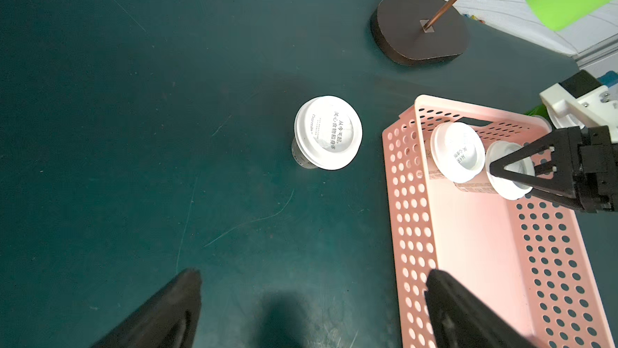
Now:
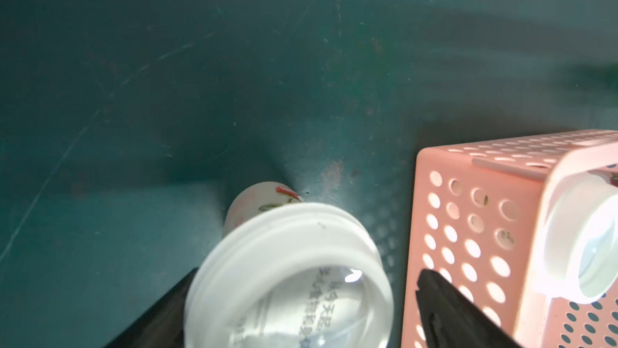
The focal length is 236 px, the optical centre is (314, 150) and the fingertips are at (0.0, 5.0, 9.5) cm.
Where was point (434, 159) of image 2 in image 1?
[387, 129]
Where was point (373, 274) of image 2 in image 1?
[354, 120]
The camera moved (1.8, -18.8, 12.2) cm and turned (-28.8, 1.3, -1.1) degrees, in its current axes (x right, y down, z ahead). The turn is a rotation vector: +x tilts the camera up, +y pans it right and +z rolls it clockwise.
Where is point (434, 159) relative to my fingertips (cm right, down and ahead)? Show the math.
In image 1: (387, 129)
Lens distortion: small
Corrected for the turn = (387, 129) rotated by (28.8, -1.3, 1.1) degrees = (397, -6)
Parallax in y = -6 − 159 = -165 px
Pixels from centre = -6 − 150 = -156 px
Depth = (focal length × move down − pixels from centre × move ahead) ÷ parallax = (236 × (-18.8) − (-156) × 12.2) ÷ (-165) = (-4436.8 − (-1903.2)) ÷ (-165) = -2533.6 ÷ (-165) = 15.4 cm
Right of the camera = (x − centre x) × depth ÷ focal length = (434 − 314) × 15.4 ÷ 236 = 7.8 cm
Down from the camera = (y − centre y) × depth ÷ focal length = (159 − 150) × 15.4 ÷ 236 = 0.6 cm
From the fingertips = (right, down, depth) − fingertips = (7.8, 0.6, 15.4) − (0.0, 5.0, 9.5) = (7.8, -4.4, 5.9) cm
If I closed now, would that point be between the fingertips? no
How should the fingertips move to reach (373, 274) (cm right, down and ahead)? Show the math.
In image 1: (354, 120)
Lens distortion: small
Corrected for the turn = (354, 120) rotated by (28.8, -1.3, 1.1) degrees = (359, -20)
Parallax in y = -20 − 274 = -294 px
Pixels from centre = -20 − 150 = -170 px
Depth = (focal length × move down − pixels from centre × move ahead) ÷ parallax = (236 × (-18.8) − (-170) × 12.2) ÷ (-294) = (-4436.8 − (-2074)) ÷ (-294) = -2362.8 ÷ (-294) = 8.0 cm
Right of the camera ≈ 2.0 cm
Down from the camera ≈ 4.0 cm
From the fingertips = (right, down, depth) − fingertips = (2.0, 4.0, 8.0) − (0.0, 5.0, 9.5) = (2.0, -1.0, -1.5) cm
If I closed now, would that point be between the fingertips? maybe
